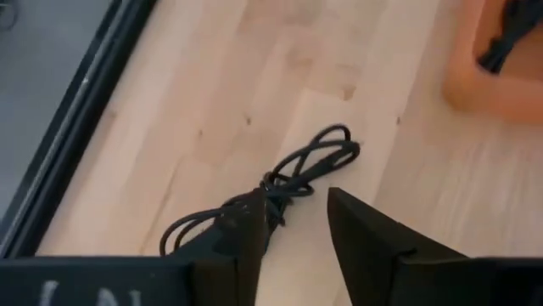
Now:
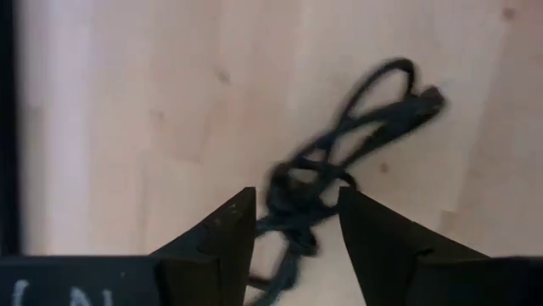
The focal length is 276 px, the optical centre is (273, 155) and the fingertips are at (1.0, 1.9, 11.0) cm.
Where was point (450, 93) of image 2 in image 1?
[366, 150]
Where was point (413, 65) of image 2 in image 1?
[350, 132]
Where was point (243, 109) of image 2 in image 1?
[254, 140]
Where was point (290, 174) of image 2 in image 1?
[274, 181]
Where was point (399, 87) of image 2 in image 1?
[343, 136]
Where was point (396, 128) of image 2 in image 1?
[342, 153]
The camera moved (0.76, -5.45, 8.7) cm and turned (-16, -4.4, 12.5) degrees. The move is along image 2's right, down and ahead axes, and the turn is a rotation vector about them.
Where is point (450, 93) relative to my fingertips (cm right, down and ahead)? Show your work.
Same point in image 1: (366, 150)
Lens distortion: small
With the camera's turn undone = (366, 150) rotated by (16, 4.4, -12.5) degrees = (384, 45)
Disparity in x = 384 - 450 = -66 px
Pixels from centre = 384 - 273 = 111 px
Depth = (focal length · move right - pixels from centre · move ahead) / disparity = (276 · 0.76 - 111 · 8.7) / (-66) = (209.76 - 965.7) / (-66) = -755.94 / (-66) = 11.5 cm
Right of the camera = (x - centre x) · depth / focal length = (450 - 273) · 11.5 / 276 = 7.4 cm
Down from the camera = (y - centre y) · depth / focal length = (93 - 155) · 11.5 / 276 = -2.6 cm
Offset = (right, down, depth) - fingertips = (7.4, -2.6, 11.5) - (1.0, 1.9, 11.0) = (6.4, -4.5, 0.5) cm
Between the fingers? no
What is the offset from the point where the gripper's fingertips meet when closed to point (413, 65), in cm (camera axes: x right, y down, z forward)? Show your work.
Same point in image 1: (350, 132)
Lens distortion: small
With the camera's turn undone = (350, 132) rotated by (16, 4.4, -12.5) degrees = (364, 28)
Disparity in x = 364 - 413 = -49 px
Pixels from centre = 364 - 273 = 91 px
Depth = (focal length · move right - pixels from centre · move ahead) / disparity = (276 · 0.76 - 91 · 8.7) / (-49) = (209.76 - 791.7) / (-49) = -581.94 / (-49) = 11.9 cm
Right of the camera = (x - centre x) · depth / focal length = (413 - 273) · 11.9 / 276 = 6.0 cm
Down from the camera = (y - centre y) · depth / focal length = (65 - 155) · 11.9 / 276 = -3.9 cm
Offset = (right, down, depth) - fingertips = (6.0, -3.9, 11.9) - (1.0, 1.9, 11.0) = (5.0, -5.8, 0.9) cm
Between the fingers? no
